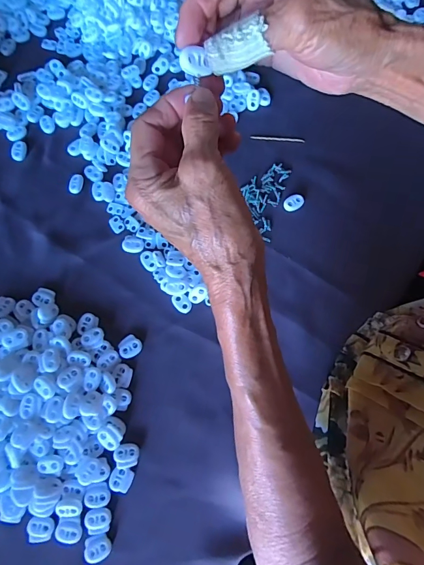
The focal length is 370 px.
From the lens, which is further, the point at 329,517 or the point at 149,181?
the point at 329,517

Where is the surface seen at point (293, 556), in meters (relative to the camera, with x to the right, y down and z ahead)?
(0.047, 0.156, 0.221)

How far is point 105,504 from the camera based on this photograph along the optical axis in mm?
333

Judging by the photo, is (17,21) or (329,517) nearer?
(329,517)

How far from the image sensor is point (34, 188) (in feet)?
1.32

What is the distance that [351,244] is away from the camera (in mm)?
405

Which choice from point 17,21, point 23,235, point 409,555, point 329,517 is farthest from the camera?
point 17,21

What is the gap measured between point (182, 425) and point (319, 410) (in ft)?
0.41

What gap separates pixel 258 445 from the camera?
226mm

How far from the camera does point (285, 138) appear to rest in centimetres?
42.4

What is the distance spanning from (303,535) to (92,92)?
45.2 centimetres

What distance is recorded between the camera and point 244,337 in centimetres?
21.6

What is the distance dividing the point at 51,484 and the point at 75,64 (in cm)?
44.7

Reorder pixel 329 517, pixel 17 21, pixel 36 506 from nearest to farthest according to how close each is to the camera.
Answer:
pixel 329 517 → pixel 36 506 → pixel 17 21

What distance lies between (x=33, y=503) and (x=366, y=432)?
27.8 centimetres

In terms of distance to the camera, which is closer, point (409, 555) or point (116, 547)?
point (409, 555)

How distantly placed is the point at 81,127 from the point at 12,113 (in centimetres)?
7.8

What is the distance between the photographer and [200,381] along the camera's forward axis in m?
0.36

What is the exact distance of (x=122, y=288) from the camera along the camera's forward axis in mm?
382

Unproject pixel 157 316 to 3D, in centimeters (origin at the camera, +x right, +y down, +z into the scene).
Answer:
(-5.4, 3.3, 37.4)

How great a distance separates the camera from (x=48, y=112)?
42.2cm

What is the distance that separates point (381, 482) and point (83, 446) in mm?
244

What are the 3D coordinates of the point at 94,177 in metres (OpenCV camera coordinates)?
(-0.129, -0.116, 0.405)
